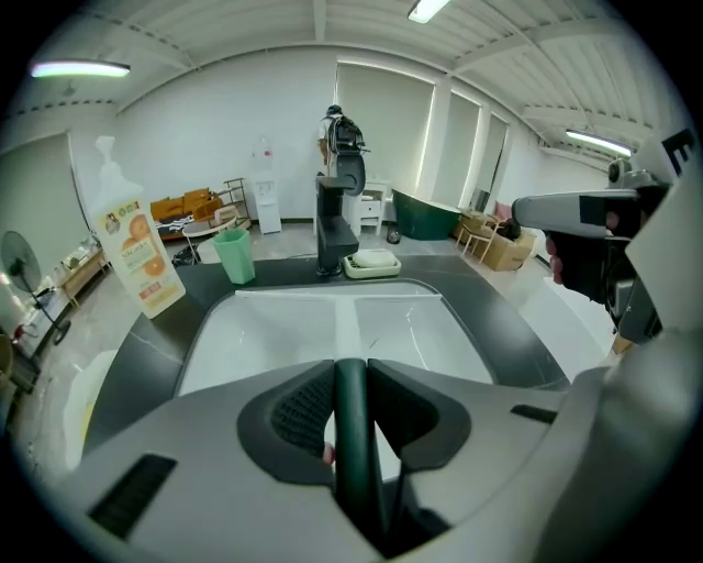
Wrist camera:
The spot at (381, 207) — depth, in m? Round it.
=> 2.37 m
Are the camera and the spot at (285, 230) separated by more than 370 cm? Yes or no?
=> no
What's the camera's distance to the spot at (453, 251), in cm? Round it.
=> 247 cm
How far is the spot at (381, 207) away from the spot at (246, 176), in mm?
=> 2207 mm
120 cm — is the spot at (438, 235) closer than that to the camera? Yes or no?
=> no
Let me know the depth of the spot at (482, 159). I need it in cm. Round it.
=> 254 cm
